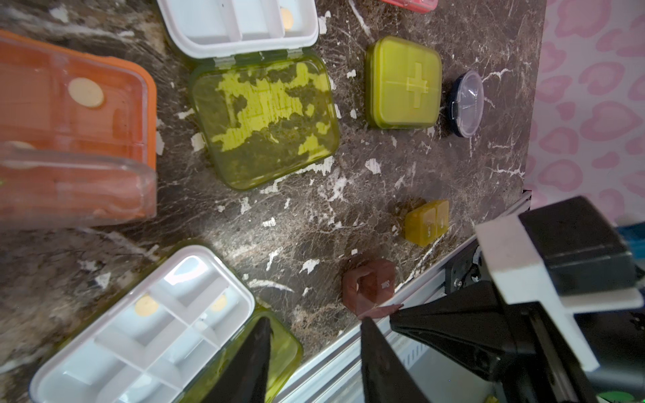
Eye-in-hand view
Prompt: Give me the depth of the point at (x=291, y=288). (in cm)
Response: 19.2 cm

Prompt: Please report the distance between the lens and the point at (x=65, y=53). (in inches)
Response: 3.6 in

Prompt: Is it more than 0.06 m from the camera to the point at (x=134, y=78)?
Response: Yes

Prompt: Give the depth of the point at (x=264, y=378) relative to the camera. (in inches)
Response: 2.9 in

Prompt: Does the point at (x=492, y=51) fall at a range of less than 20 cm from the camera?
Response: No

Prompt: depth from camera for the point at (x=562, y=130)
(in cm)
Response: 51.0 cm

